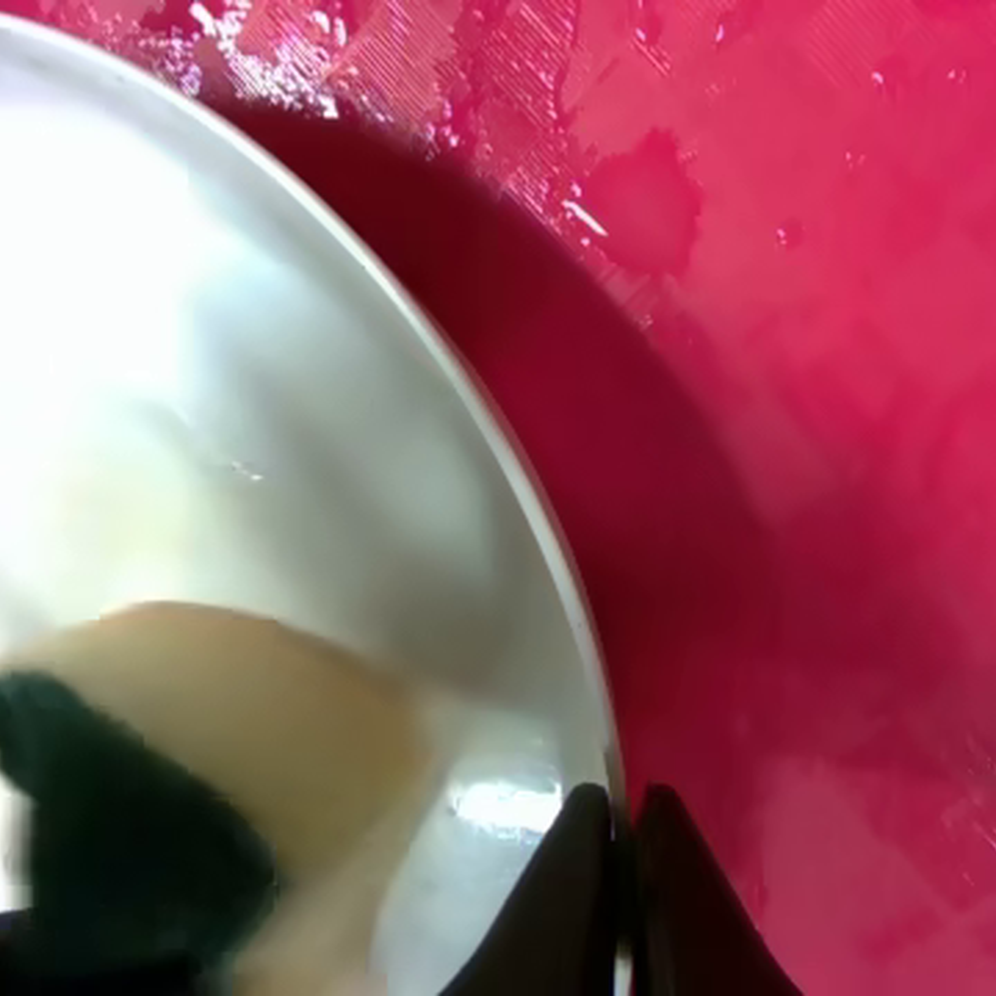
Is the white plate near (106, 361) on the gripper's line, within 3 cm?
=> no
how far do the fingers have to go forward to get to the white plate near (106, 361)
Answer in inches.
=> approximately 1.7 in
